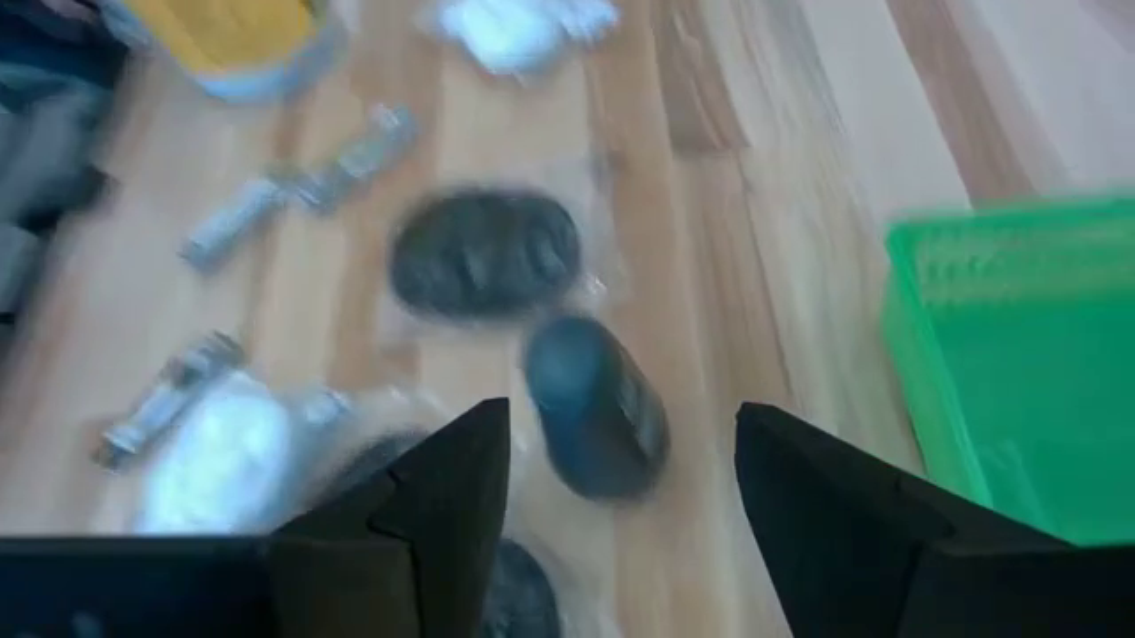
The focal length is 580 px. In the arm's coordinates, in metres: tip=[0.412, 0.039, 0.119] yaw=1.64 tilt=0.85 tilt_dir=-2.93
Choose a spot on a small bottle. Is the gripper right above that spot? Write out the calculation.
Small bottle: at (594, 408)
Where the gripper would land: (648, 526)
Gap right in the picture ≈ -0.009 m
Gap up in the picture ≈ 0.015 m
Picture right, in the arm's axes = (cos(yaw), sin(yaw)) = (cos(1.64), sin(1.64)) = (-0.069, 0.998)
Picture up, in the arm's axes = (-sin(yaw), cos(yaw)) = (-0.998, -0.069)
Move = gap right × picture right + gap up × picture up = -0.009 × (-0.069, 0.998) + 0.015 × (-0.998, -0.069) = (-0.014, -0.010) m
Target = tip + move = (0.412, 0.039) + (-0.014, -0.010) = (0.398, 0.029) m
Length of the move = √((-0.014)² + (-0.010)²) = 0.017 m
Lined up (within 0.02 m)? 0.017 < 0.02, so yes
